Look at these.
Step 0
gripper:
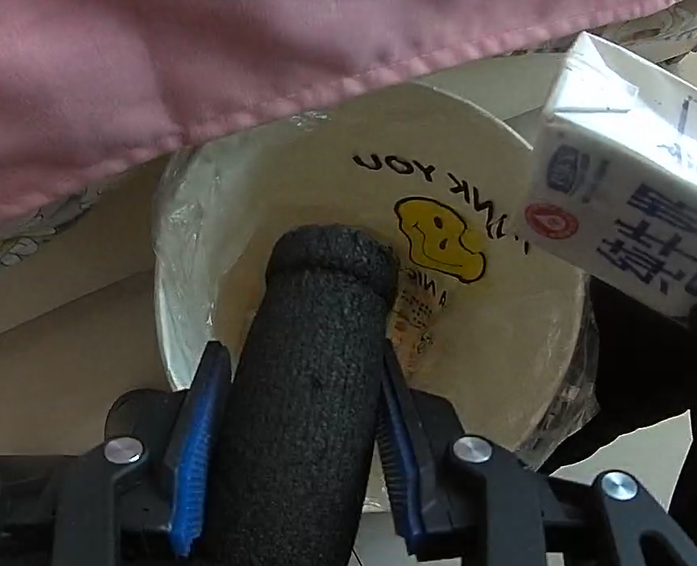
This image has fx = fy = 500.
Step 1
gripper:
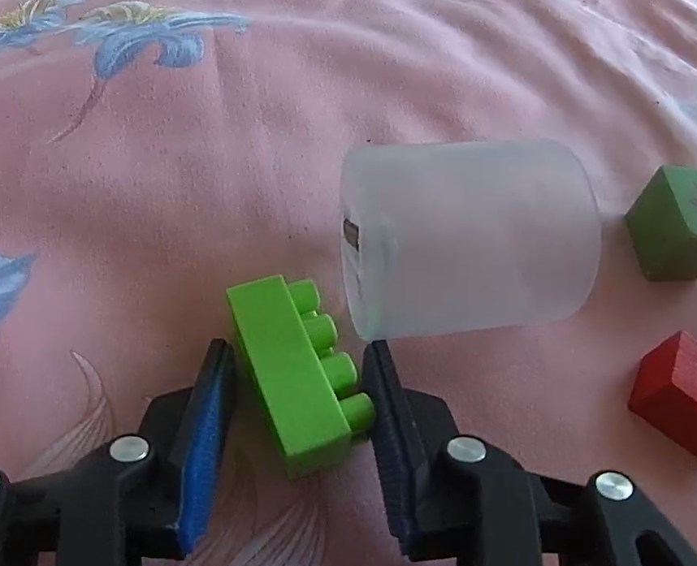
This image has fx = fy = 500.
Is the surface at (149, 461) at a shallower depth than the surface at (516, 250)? Yes.
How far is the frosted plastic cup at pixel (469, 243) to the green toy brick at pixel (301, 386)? Approx. 1.8 inches.
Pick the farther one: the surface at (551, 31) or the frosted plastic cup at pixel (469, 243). The surface at (551, 31).
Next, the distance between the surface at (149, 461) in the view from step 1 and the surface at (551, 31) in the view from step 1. Approx. 9.7 inches.
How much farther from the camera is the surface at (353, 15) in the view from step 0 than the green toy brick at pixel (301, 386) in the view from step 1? 1.2 inches.
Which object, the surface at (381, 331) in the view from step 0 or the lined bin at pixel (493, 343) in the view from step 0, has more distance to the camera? The lined bin at pixel (493, 343) in the view from step 0.
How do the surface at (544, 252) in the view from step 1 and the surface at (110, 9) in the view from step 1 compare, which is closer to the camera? The surface at (544, 252) in the view from step 1.
